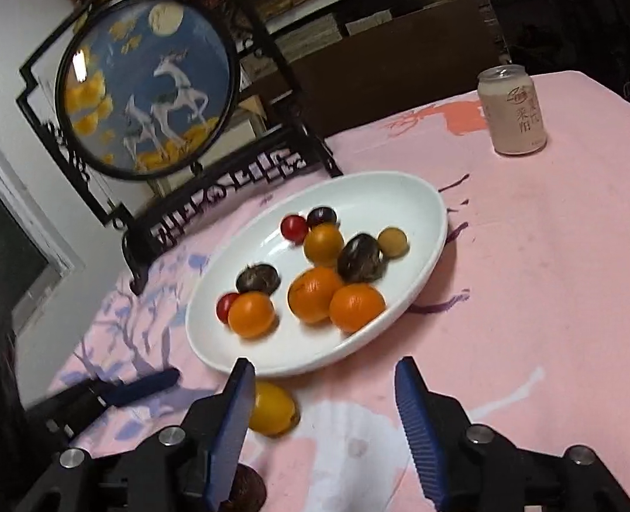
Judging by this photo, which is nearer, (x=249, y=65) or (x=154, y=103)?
(x=154, y=103)

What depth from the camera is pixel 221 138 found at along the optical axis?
1305 mm

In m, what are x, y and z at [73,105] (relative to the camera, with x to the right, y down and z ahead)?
(-0.385, -0.245, 0.444)

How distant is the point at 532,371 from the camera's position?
0.166m

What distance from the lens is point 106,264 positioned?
1.332 metres

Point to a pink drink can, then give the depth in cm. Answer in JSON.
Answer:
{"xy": [513, 110], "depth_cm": 30.0}

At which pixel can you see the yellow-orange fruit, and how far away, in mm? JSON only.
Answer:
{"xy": [275, 409], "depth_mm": 214}

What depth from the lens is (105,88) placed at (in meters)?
0.445

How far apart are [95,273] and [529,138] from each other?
1.498 meters

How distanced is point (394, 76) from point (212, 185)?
0.777m

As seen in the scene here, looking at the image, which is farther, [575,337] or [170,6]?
[170,6]

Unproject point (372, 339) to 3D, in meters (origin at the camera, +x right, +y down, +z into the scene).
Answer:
(0.038, 0.054, 0.229)

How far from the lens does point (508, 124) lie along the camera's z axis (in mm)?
312

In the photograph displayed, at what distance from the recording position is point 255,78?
121.2cm

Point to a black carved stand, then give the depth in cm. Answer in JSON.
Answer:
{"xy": [152, 87], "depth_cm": 46.3}

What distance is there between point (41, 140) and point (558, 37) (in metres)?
1.225

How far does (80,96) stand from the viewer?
44.0 centimetres

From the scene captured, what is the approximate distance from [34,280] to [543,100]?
5.433ft

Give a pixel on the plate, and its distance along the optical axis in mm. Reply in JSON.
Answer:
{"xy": [392, 192], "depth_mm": 351}

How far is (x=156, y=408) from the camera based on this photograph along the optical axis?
30.0cm

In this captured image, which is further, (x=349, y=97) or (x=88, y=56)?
(x=349, y=97)
